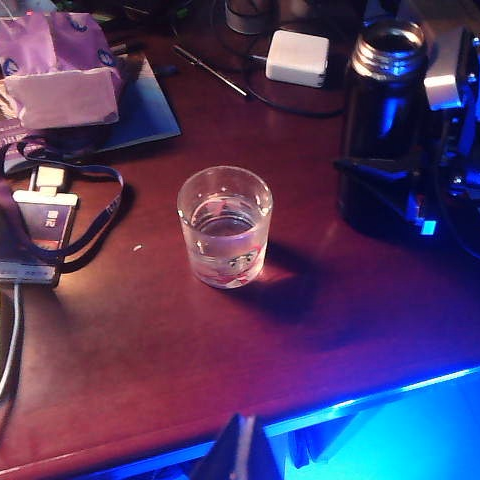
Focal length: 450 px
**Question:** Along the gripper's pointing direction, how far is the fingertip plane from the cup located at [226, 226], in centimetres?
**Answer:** approximately 31.9cm

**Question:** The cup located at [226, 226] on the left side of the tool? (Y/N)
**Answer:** Y

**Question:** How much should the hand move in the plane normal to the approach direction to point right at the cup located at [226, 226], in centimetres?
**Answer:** left by 5.4cm, down by 11.7cm

